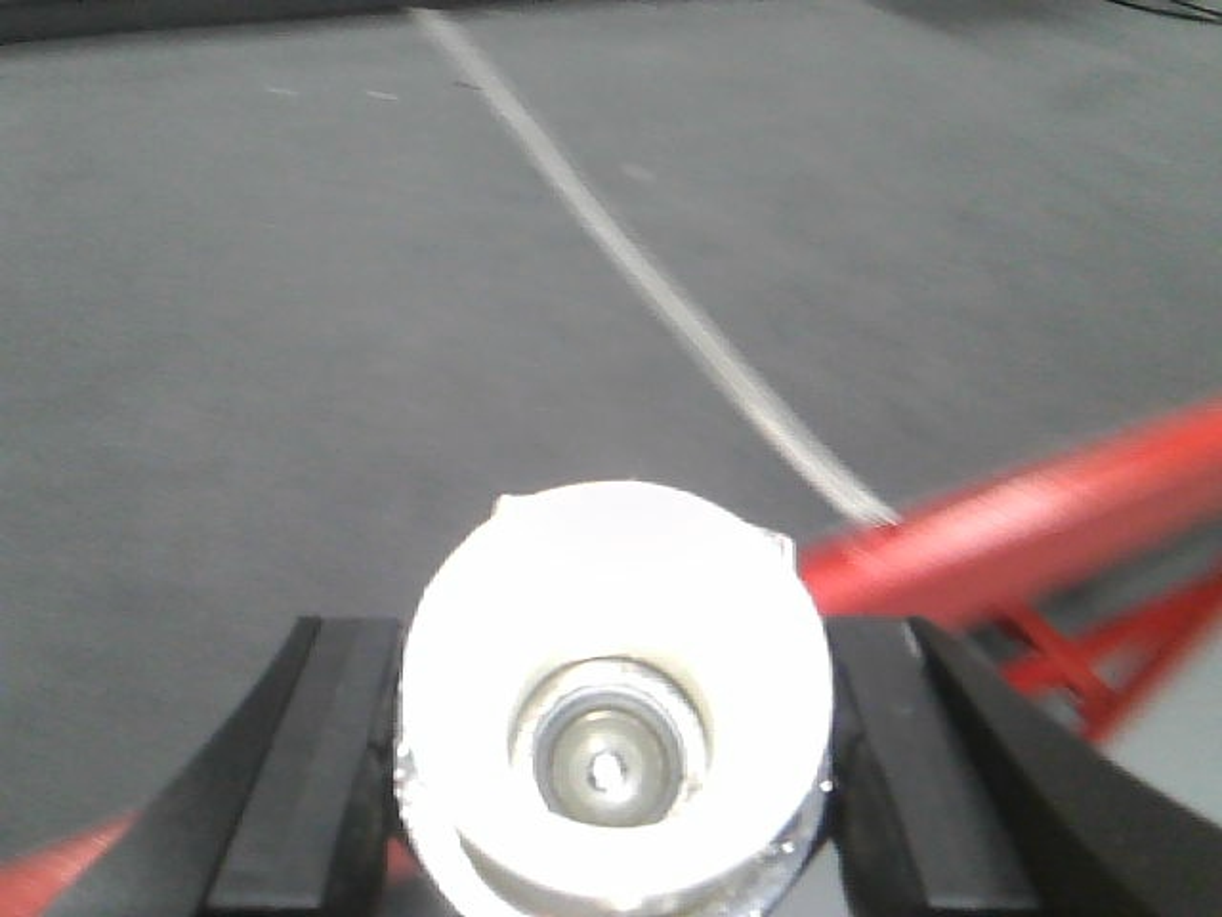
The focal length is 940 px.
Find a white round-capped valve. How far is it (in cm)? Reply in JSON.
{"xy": [617, 698], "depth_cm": 11.0}
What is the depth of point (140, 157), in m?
0.851
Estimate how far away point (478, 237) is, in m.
0.765
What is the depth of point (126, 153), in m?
0.854
